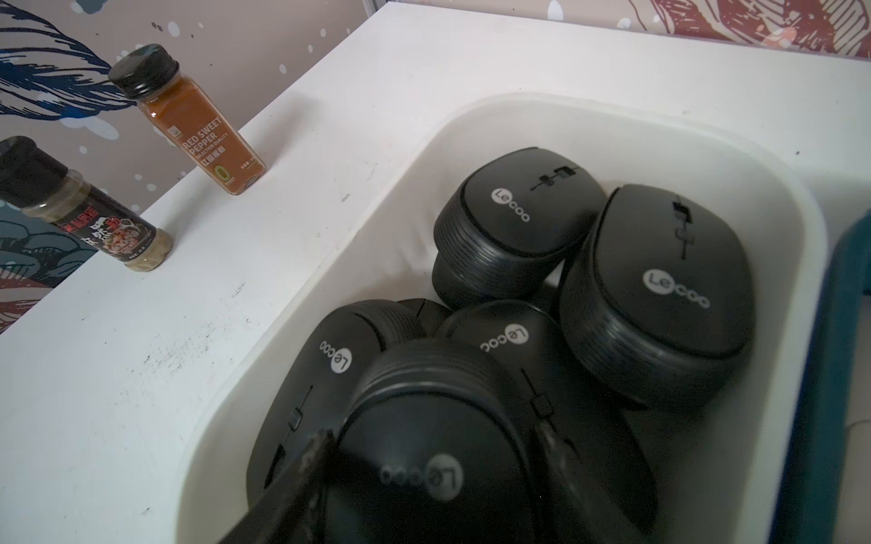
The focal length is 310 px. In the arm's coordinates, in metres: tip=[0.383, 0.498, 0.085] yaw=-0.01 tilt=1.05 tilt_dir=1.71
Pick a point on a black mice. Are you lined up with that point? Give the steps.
Black mice: at (658, 282)
Going straight down, the gripper lands at: (434, 442)
Gap right in the picture ≈ 0.080 m
Gap up in the picture ≈ 0.046 m
Picture right, in the arm's axes = (cos(yaw), sin(yaw)) = (cos(-0.01), sin(-0.01)) = (1.000, -0.010)
Picture up, in the arm's axes = (-sin(yaw), cos(yaw)) = (0.010, 1.000)
Move = gap right * picture right + gap up * picture up = 0.080 * (1.000, -0.010) + 0.046 * (0.010, 1.000) = (0.080, 0.045) m
Goal = tip + move = (0.383, 0.498) + (0.080, 0.045) = (0.463, 0.543) m
Length of the move = sqrt(0.080^2 + 0.045^2) = 0.092 m
Lined up (within 0.02 m)? 0.092 >= 0.02, so no
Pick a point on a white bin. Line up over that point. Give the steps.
White bin: at (715, 454)
Going straight down, the gripper lands at: (434, 442)
Gap right in the picture ≈ 0.082 m
Gap up in the picture ≈ -0.003 m
Picture right, in the arm's axes = (cos(yaw), sin(yaw)) = (cos(-0.01), sin(-0.01)) = (1.000, -0.010)
Picture up, in the arm's axes = (-sin(yaw), cos(yaw)) = (0.010, 1.000)
Move = gap right * picture right + gap up * picture up = 0.082 * (1.000, -0.010) + (-0.003) * (0.010, 1.000) = (0.082, -0.004) m
Goal = tip + move = (0.383, 0.498) + (0.082, -0.004) = (0.465, 0.494) m
Length of the move = sqrt(0.082^2 + (-0.004)^2) = 0.082 m
Lined up to begin with (within 0.02 m)? 0.082 >= 0.02, so no
